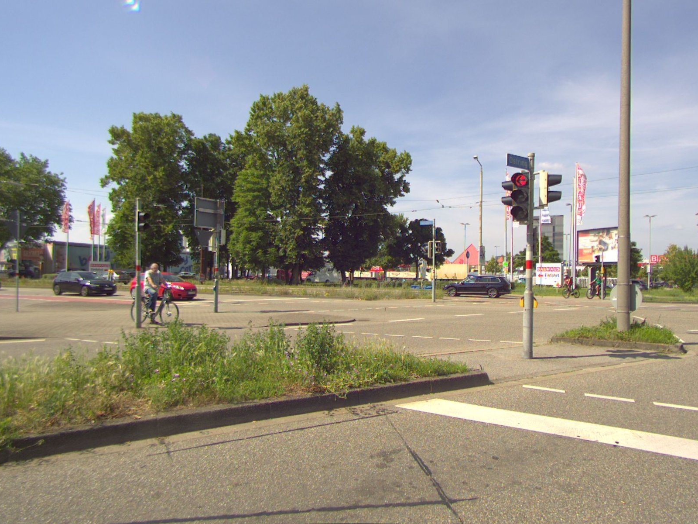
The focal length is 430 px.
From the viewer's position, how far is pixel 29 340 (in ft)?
29.9

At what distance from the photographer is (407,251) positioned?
56.5 meters

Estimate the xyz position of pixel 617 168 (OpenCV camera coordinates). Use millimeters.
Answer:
(5551, -1855, 8824)

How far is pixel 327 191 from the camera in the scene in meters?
52.9

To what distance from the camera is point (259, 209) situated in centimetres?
4996

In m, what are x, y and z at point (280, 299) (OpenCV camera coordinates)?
(-3.47, 1.81, 21.78)

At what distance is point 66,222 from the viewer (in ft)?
257

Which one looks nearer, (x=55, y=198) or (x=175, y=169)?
(x=175, y=169)

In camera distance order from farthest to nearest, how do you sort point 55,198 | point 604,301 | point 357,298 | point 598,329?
point 55,198, point 357,298, point 604,301, point 598,329

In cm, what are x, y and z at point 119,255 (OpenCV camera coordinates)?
(-3404, -92, 6432)

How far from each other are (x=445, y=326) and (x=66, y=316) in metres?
11.6

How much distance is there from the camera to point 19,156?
7687 centimetres

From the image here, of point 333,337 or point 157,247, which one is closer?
point 333,337

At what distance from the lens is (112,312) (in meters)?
14.9

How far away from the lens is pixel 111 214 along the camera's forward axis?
7059 cm

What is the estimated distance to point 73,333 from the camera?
403 inches

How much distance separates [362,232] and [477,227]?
25230 millimetres

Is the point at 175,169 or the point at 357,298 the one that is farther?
the point at 175,169

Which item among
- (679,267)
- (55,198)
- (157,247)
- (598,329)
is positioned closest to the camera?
(598,329)

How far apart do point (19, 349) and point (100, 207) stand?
75132 mm

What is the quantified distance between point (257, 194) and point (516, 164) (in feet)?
153

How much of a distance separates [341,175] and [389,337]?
135 feet

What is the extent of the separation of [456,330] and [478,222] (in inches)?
1099
